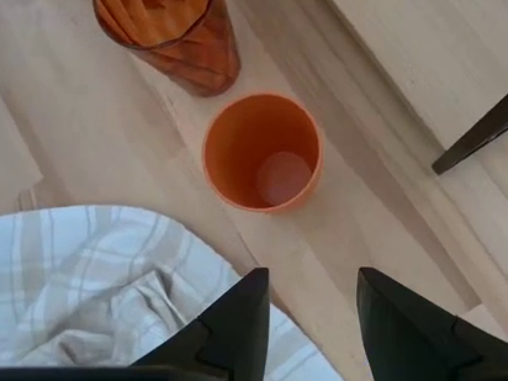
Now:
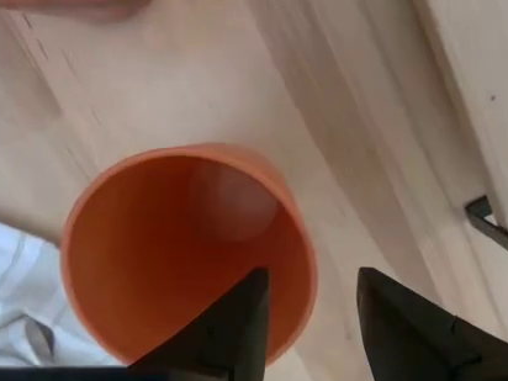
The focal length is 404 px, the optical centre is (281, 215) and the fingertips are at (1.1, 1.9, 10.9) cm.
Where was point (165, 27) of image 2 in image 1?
[242, 94]
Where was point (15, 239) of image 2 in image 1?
[154, 219]
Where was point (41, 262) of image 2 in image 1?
[168, 231]
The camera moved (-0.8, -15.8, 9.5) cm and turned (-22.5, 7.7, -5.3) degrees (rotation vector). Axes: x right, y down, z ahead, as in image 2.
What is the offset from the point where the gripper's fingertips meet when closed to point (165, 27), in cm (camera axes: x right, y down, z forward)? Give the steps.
Match in image 1: (242, 94)
Lens distortion: small
Corrected for the turn = (242, 94) rotated by (22.5, -7.7, 5.3) degrees = (192, -128)
Shift in y = -128 - 27 = -155 px
Pixels from centre = -128 - 215 = -343 px
Depth = (focal length · move down - pixels from centre · move ahead) / shift = (404 · (-15.8) - (-343) · 9.5) / (-155) = (-6383.2 - (-3258.5)) / (-155) = -3124.7 / (-155) = 20.2 cm
Right of the camera = (x - centre x) · depth / focal length = (165 - 281) · 20.2 / 404 = -5.8 cm
Down from the camera = (y - centre y) · depth / focal length = (27 - 215) · 20.2 / 404 = -9.4 cm
From the fingertips = (right, down, depth) - fingertips = (-5.8, -9.4, 20.2) - (1.1, 1.9, 10.9) = (-6.9, -11.3, 9.3) cm
Between the fingers? no
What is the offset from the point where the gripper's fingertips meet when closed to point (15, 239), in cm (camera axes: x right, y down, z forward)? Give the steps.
Match in image 1: (154, 219)
Lens distortion: small
Corrected for the turn = (154, 219) rotated by (22.5, -7.7, 5.3) degrees = (85, 31)
Shift in y = 31 - 239 = -208 px
Pixels from centre = 31 - 215 = -184 px
Depth = (focal length · move down - pixels from centre · move ahead) / shift = (404 · (-15.8) - (-184) · 9.5) / (-208) = (-6383.2 - (-1748)) / (-208) = -4635.2 / (-208) = 22.3 cm
Right of the camera ≈ -14.9 cm
Down from the camera ≈ 1.3 cm
From the fingertips = (right, down, depth) - fingertips = (-14.9, 1.3, 22.3) - (1.1, 1.9, 10.9) = (-16.0, -0.6, 11.4) cm
Between the fingers? no
